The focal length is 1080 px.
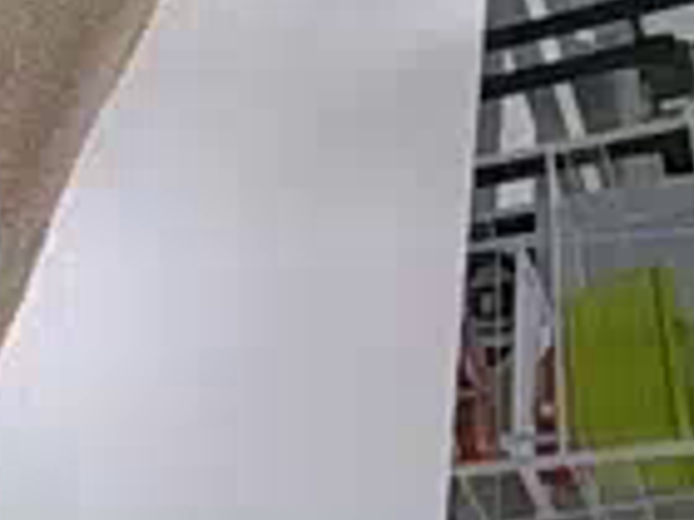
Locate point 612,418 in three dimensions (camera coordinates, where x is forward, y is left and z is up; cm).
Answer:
(171.7, -42.1, -25.1)

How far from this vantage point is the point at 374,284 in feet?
1.794

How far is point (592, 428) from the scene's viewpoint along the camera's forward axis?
1732mm

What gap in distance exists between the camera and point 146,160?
1.180ft

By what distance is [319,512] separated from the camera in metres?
0.442

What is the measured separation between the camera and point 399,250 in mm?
592

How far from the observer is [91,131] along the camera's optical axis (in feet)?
1.082

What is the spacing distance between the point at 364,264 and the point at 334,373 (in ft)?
0.246

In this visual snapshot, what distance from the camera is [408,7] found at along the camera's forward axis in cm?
69.9

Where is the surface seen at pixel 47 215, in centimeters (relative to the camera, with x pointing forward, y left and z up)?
(29.1, 8.1, 1.2)

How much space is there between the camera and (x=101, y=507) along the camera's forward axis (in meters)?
0.308

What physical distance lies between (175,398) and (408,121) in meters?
0.341

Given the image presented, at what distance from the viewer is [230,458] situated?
379 millimetres

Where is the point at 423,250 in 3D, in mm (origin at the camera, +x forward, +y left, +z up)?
(638, -45, 6)

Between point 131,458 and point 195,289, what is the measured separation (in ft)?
0.240
